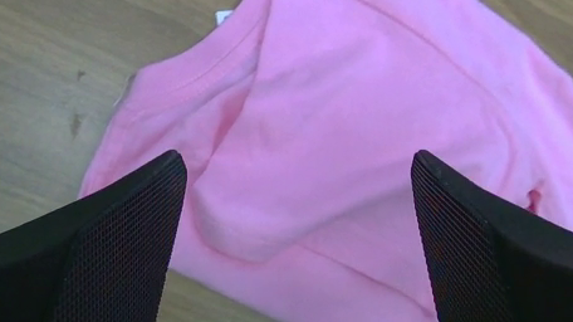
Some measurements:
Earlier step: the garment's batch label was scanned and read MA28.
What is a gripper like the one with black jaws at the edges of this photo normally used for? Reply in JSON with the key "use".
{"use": "grasping and holding objects"}
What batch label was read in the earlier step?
MA28
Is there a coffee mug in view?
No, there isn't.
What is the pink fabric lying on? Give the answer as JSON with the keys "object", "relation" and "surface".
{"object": "pink fabric", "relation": "on", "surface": "brown wood-look surface"}
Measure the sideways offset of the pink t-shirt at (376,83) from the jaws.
43 mm to the right
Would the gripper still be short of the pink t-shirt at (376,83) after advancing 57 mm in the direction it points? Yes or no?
yes
